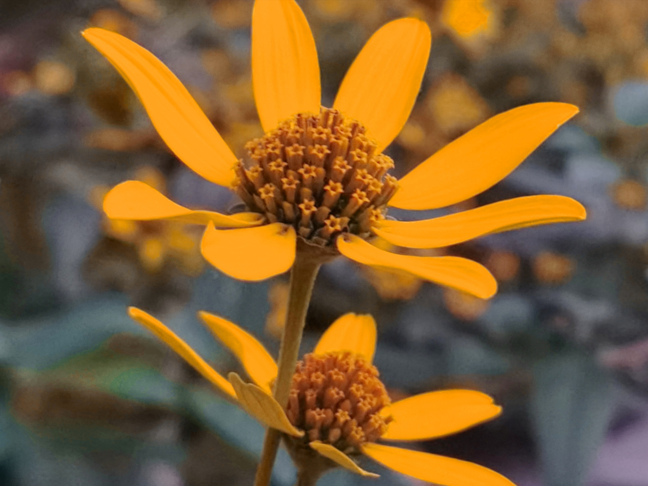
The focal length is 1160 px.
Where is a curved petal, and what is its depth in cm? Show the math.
Pixel: (482, 221)
Edges: (381, 236), (581, 205)
Size in pixels = sqrt((581 - 381)**2 + (236 - 205)**2) = 202 px
True size ~ 1.9 cm
Distance = focal length * true size / size in pixels = 1160 * 1.9 / 202 = 10.9 cm
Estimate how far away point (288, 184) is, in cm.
12.0
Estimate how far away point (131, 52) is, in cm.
11.2
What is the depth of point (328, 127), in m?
0.13
